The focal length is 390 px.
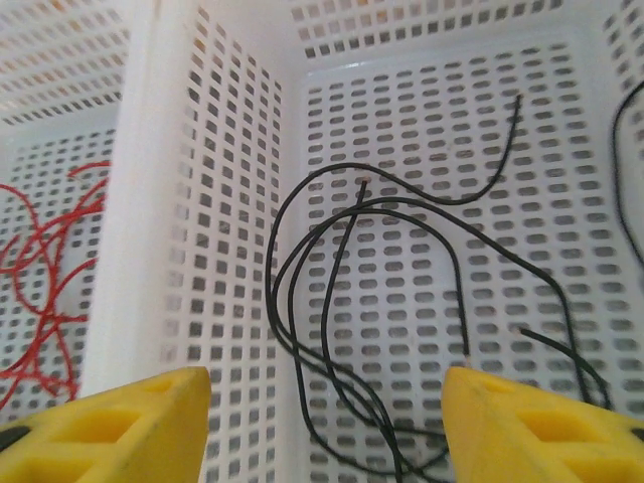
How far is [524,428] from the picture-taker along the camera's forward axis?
6.4cm

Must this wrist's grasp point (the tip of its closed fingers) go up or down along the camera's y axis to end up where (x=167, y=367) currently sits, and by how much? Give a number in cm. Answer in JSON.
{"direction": "down", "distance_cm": 1.8}

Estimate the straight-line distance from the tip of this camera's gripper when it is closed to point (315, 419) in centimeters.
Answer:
14.2

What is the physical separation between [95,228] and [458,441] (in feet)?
0.992

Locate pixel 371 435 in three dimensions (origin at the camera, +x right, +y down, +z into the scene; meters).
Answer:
(0.024, 0.106, 0.210)

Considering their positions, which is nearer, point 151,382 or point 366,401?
point 151,382

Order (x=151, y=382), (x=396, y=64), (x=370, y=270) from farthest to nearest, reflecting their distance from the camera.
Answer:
(x=396, y=64) > (x=370, y=270) > (x=151, y=382)

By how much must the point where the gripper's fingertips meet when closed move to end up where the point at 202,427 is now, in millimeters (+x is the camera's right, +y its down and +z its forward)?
(-28, 8, -5)

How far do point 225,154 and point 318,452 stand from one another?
0.172 meters

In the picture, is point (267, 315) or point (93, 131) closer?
point (267, 315)

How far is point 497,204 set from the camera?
226mm

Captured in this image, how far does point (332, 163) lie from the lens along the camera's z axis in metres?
0.261

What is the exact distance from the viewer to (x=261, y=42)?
0.807ft

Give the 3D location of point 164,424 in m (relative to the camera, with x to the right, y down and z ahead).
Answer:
(-0.029, 0.033, 0.069)

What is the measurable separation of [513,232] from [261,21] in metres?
0.196

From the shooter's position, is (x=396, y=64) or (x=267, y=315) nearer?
(x=267, y=315)

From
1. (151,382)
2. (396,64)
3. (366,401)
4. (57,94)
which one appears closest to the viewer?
(151,382)

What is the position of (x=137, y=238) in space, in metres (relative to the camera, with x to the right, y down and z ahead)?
(-0.079, 0.000, 0.163)

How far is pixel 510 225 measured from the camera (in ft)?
0.725

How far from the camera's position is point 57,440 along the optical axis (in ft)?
0.204

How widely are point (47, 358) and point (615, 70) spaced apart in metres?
0.405

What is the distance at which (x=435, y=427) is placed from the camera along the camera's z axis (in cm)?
20.3

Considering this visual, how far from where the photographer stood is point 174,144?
0.599 ft

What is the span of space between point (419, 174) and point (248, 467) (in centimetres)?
18.7

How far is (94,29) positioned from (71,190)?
0.418 feet

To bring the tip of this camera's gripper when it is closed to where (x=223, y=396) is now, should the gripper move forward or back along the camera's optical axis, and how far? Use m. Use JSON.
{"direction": "forward", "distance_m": 0.092}

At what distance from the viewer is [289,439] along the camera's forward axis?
0.711 ft
